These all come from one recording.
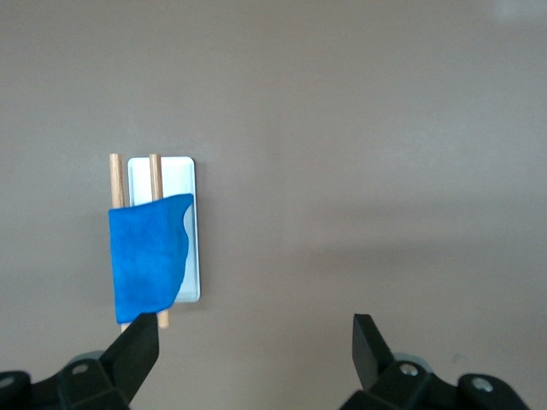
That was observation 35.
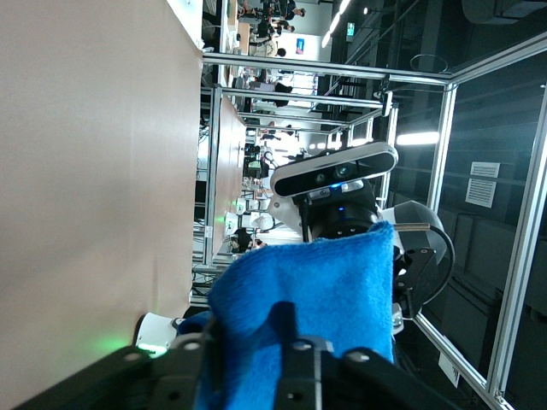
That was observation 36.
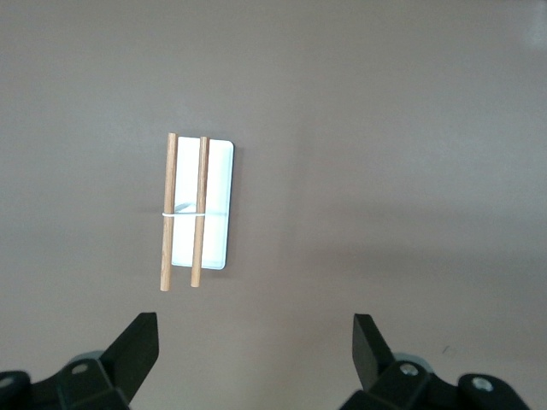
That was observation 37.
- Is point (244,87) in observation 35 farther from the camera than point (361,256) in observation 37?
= No.
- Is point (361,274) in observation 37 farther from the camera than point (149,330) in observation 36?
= No.
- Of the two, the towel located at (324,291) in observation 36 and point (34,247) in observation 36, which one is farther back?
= point (34,247) in observation 36
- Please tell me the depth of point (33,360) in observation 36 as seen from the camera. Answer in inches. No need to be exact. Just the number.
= 20
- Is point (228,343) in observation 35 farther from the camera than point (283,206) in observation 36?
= Yes.
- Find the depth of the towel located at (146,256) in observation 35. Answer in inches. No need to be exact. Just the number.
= 17
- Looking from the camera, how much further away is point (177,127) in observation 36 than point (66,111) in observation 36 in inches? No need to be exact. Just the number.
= 27
